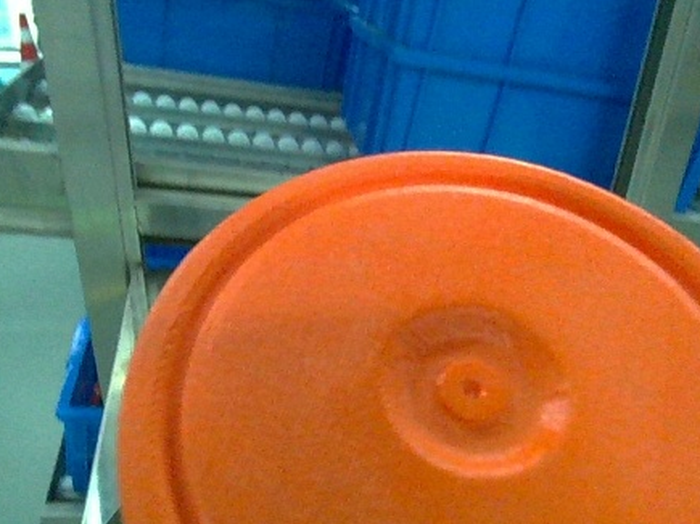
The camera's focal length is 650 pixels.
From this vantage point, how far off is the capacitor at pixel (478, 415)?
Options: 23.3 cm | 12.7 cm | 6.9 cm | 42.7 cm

6.9 cm

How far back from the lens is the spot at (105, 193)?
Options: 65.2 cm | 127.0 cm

65.2 cm

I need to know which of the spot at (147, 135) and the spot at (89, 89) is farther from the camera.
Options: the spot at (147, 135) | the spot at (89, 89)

the spot at (147, 135)

